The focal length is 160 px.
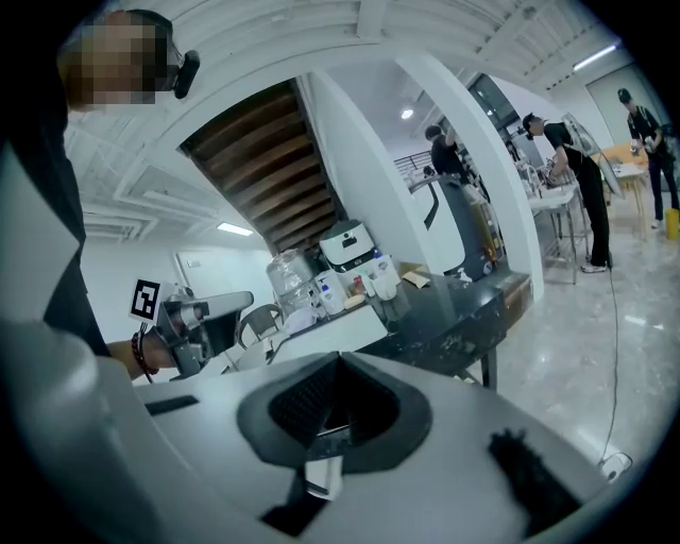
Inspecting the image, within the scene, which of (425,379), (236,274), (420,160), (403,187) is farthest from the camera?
(420,160)

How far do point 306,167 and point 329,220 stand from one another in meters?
1.059

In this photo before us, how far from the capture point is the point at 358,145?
1040mm

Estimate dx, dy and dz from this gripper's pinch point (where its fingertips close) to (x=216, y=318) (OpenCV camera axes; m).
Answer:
(-0.165, 0.011, 0.076)

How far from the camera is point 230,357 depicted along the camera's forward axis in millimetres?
2046

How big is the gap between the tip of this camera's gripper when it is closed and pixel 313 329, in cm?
62.0

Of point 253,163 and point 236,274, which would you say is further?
point 236,274

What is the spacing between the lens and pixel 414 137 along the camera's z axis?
5579 mm

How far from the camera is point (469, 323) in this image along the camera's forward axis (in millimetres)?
289

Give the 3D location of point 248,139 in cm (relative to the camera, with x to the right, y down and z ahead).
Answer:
(-98.5, -138.6, 125.2)

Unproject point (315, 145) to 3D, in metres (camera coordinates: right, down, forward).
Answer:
(-0.312, -1.466, 1.556)

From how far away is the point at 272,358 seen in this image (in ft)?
1.798

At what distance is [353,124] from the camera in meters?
0.925

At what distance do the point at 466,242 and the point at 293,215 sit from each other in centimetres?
221.9

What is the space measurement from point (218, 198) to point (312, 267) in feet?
6.074

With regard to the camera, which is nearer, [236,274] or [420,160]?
[236,274]

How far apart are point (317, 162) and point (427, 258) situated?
5.693ft

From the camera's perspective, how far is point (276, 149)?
1495mm

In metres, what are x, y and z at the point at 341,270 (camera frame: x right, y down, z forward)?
(-0.005, -0.015, 1.673)

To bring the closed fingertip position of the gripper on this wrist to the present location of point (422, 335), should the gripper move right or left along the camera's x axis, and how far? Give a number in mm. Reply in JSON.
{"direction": "right", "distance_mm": 185}

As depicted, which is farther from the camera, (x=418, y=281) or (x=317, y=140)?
(x=317, y=140)

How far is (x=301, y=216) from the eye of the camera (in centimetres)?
247.3

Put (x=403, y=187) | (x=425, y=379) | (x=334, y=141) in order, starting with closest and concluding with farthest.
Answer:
(x=425, y=379) < (x=403, y=187) < (x=334, y=141)

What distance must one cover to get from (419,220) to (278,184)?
1.730 m

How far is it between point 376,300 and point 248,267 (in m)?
4.063

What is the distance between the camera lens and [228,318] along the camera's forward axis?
20.0cm

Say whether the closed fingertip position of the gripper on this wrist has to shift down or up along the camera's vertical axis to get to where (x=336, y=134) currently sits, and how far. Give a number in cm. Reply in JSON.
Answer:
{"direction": "up", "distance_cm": 139.4}
